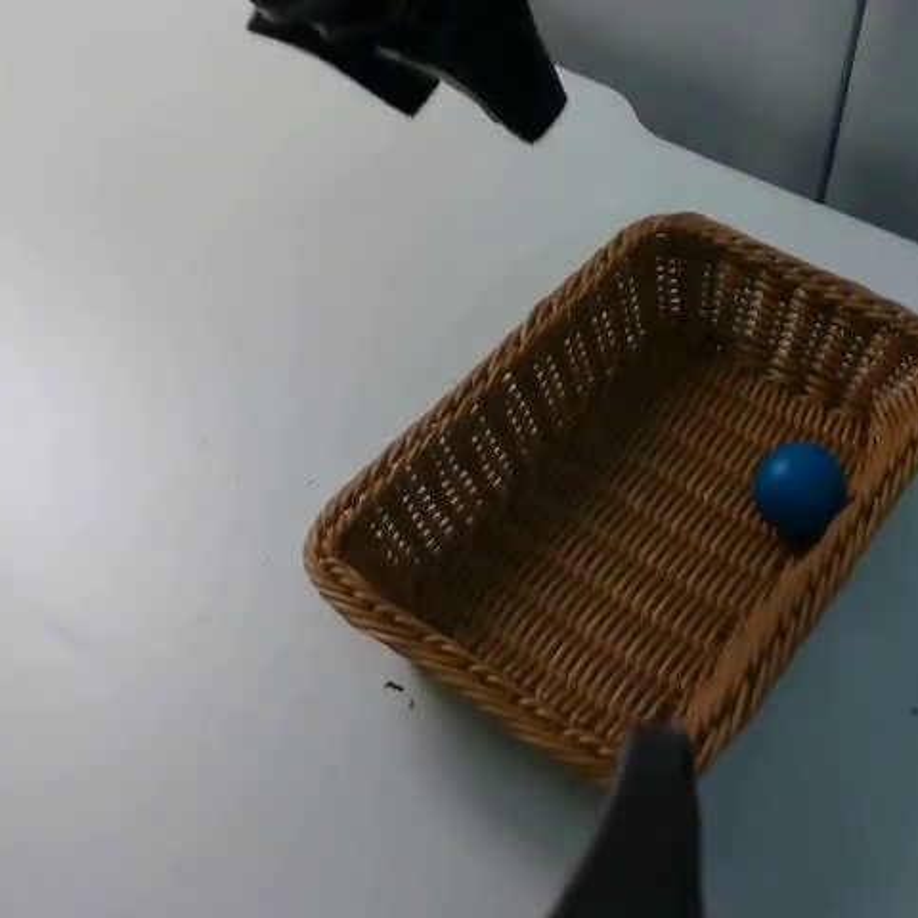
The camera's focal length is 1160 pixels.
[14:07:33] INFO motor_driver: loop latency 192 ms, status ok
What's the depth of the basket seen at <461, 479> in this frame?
About 0.537m
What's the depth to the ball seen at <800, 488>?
About 0.532m
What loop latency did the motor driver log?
192 ms
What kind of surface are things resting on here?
They are on a smooth, plain white surface that looks like a tabletop.
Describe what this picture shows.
A brown woven basket with a blue ball inside sits on a white surface, with dark gripper parts showing at the top and bottom edges.
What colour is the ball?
Blue
